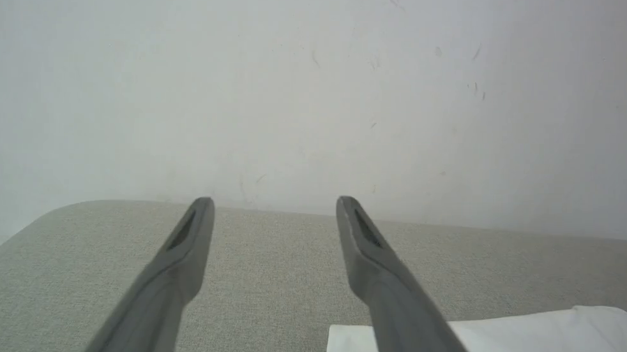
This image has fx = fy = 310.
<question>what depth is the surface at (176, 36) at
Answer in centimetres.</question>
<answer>~48.9 cm.</answer>
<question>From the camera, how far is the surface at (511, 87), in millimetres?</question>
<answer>~568 mm.</answer>
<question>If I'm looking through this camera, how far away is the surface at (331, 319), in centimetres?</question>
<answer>~30.1 cm.</answer>
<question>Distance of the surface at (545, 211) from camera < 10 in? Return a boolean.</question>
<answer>False</answer>
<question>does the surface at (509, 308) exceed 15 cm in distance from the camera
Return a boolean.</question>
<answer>True</answer>
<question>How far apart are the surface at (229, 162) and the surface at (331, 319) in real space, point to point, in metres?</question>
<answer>~0.379 m.</answer>
